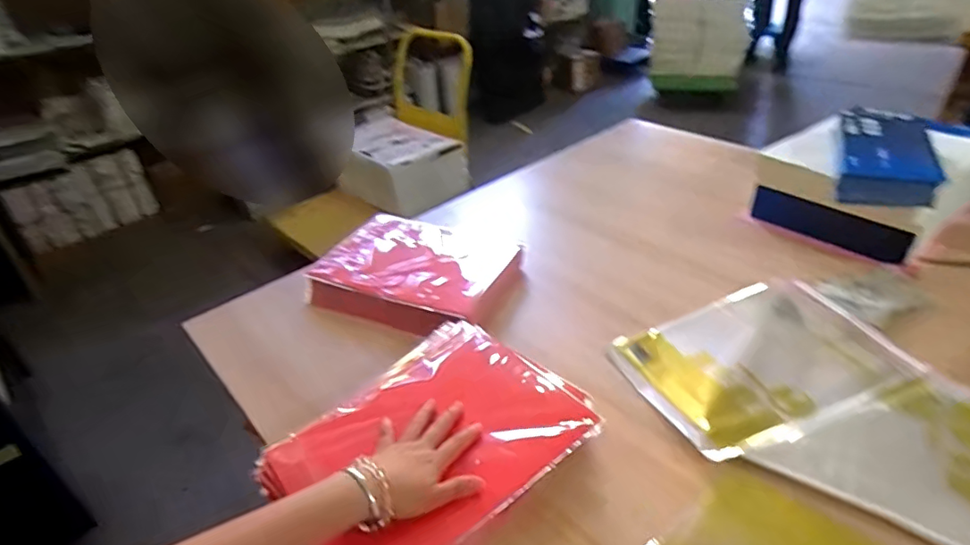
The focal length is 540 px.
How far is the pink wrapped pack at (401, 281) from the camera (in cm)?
89.8
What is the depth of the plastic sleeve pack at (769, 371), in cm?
71.1
